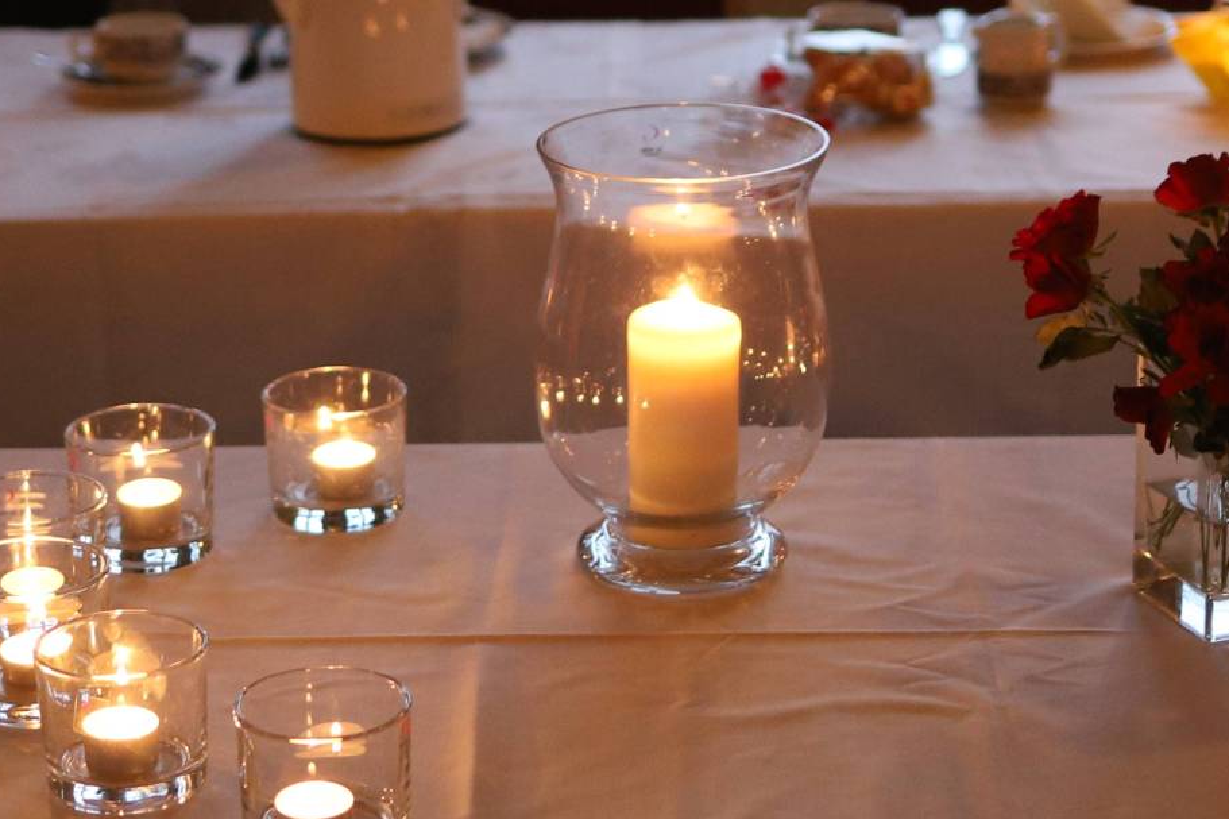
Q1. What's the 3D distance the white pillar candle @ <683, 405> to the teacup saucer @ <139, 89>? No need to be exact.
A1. I'd say 1.2 metres.

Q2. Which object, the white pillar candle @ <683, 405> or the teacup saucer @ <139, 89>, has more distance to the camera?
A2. Farther: the teacup saucer

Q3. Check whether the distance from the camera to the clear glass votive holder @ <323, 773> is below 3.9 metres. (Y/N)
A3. Y

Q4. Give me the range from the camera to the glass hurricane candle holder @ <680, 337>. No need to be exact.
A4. The camera is 2.0 metres from the glass hurricane candle holder @ <680, 337>.

